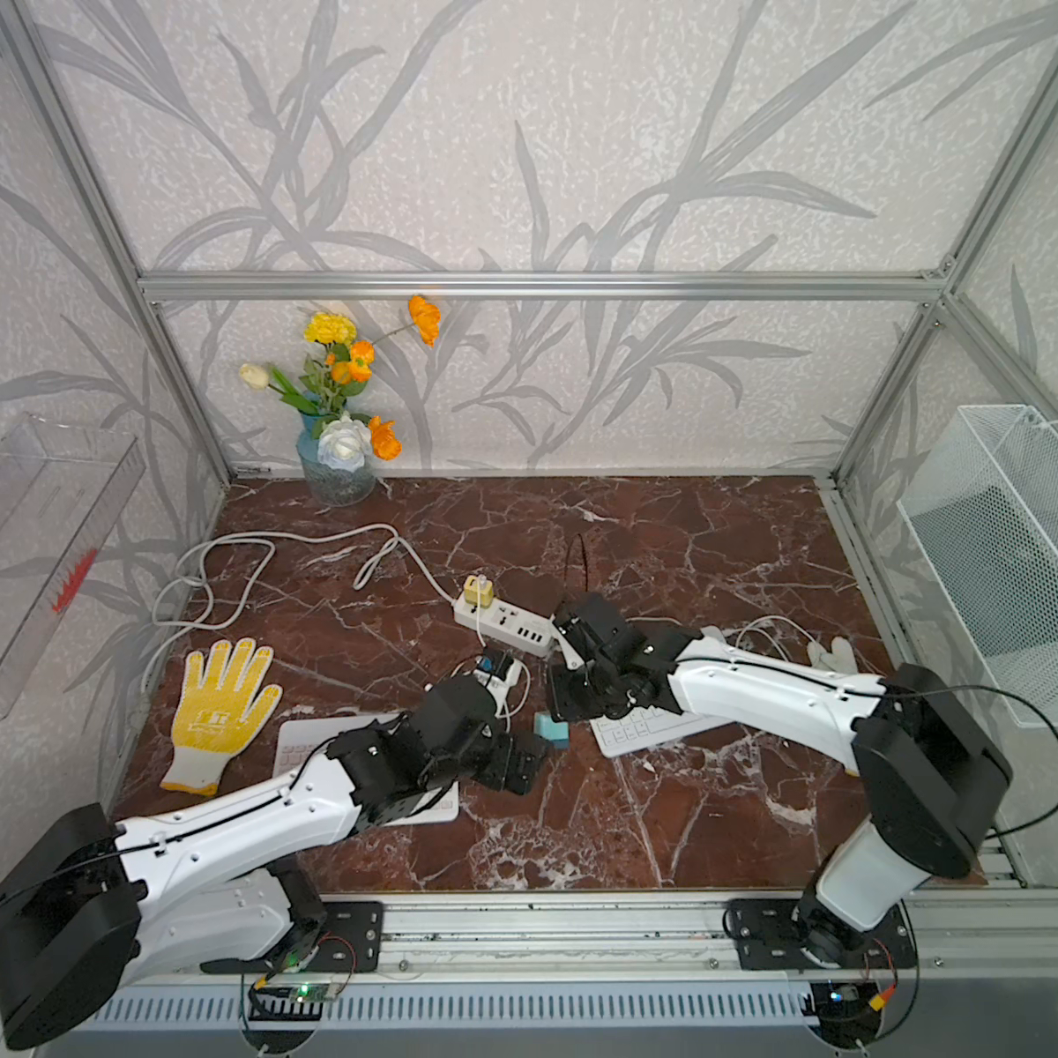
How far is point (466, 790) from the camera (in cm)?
86.1
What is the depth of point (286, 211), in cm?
89.8
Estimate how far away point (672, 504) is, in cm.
119.3
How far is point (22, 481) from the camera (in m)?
0.762
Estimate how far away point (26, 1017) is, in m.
0.398
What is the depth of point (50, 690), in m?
0.814
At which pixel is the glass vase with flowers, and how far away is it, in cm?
(339, 449), 90.1 cm
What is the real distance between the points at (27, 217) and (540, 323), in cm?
68.0
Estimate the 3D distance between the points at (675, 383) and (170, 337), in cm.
83.2
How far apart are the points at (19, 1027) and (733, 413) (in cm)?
117.8
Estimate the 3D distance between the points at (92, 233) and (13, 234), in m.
0.135
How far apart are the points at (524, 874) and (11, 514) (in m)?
0.739
